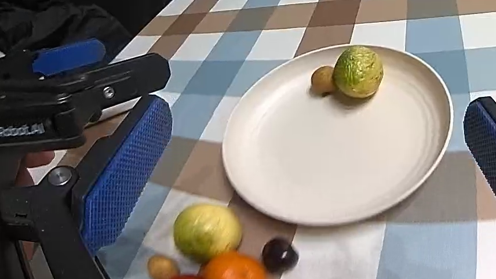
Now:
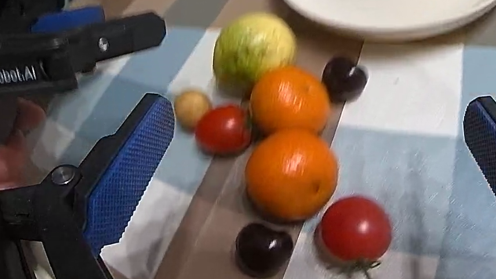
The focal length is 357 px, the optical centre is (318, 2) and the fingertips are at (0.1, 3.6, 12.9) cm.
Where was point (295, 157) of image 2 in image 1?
out of view
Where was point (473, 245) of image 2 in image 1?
out of view
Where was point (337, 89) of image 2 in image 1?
[274, 266]
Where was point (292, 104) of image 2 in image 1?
out of view
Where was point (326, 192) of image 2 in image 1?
out of view
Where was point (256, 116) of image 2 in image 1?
out of view
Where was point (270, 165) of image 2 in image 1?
out of view
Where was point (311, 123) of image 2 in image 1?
out of view
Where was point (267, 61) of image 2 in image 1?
[214, 247]
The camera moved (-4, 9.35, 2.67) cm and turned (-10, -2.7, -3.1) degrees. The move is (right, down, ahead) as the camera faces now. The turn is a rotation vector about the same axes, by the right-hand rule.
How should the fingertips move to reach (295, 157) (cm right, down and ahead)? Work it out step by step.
Same point in image 1: out of view, so can't triangulate
Estimated depth ≈ 14.1 cm
Right of the camera ≈ -1.0 cm
Down from the camera ≈ 6.6 cm
From the fingertips = (right, down, depth) − fingertips = (-1.0, 6.6, 14.1) − (0.1, 3.6, 12.9) = (-1.1, 3.0, 1.2) cm
Would the fingertips close on that exact spot? no
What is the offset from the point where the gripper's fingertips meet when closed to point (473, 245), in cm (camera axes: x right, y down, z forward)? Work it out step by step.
Same point in image 1: out of view, so can't triangulate
Estimated depth ≈ 12.1 cm
Right of the camera ≈ 6.9 cm
Down from the camera ≈ 10.9 cm
From the fingertips = (right, down, depth) − fingertips = (6.9, 10.9, 12.1) − (0.1, 3.6, 12.9) = (6.8, 7.3, -0.8) cm
Would the fingertips close on that exact spot? no
